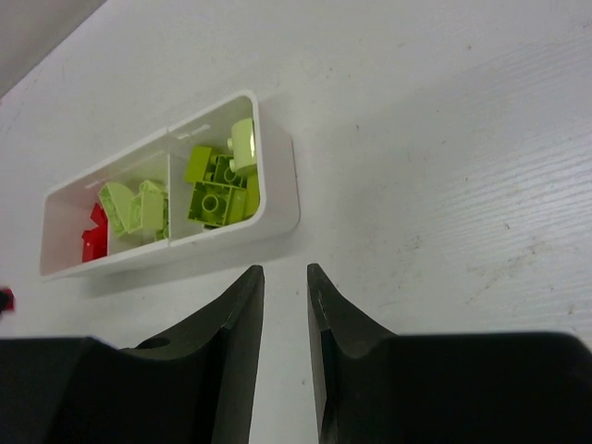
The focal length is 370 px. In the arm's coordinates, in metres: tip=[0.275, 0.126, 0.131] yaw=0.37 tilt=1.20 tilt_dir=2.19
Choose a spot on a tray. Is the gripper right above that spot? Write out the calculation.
Tray: pixel (277, 186)
Where the gripper would land: (382, 288)
Gap right in the image ≈ -0.053 m
Gap up in the image ≈ 0.069 m
Image right, in the arm's axes = (cos(yaw), sin(yaw)) = (cos(0.37), sin(0.37)) = (0.932, 0.362)
Image up, in the arm's axes = (-sin(yaw), cos(yaw)) = (-0.362, 0.932)
Move = gap right × image right + gap up × image up = -0.053 × (0.932, 0.362) + 0.069 × (-0.362, 0.932) = (-0.074, 0.045) m
New position = tip + move = (0.275, 0.126) + (-0.074, 0.045) = (0.201, 0.171) m
Distance to move = √((-0.074)² + 0.045²) = 0.087 m
Lined up (within 0.02 m)? 0.087 ≥ 0.02, so no
